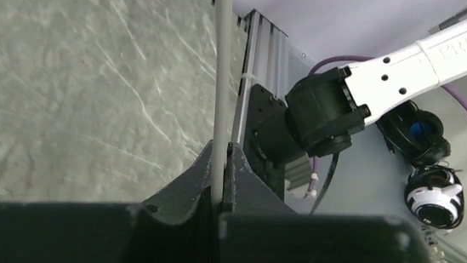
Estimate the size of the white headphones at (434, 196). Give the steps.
Actual size ≈ 12.4 cm
Endpoints: (434, 165), (434, 226)
Size in the image = 226 − 165 = 61 px
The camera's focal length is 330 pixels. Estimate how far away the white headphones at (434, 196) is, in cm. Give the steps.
Distance = focal length × actual size / size in the image = 330 × 12.4 / 61 = 67.1 cm
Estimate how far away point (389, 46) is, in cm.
66.3
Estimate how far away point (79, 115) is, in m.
0.30
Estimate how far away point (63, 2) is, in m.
0.35
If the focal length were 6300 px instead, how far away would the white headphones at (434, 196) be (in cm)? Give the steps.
Distance = focal length × actual size / size in the image = 6300 × 12.4 / 61 = 1280.7 cm
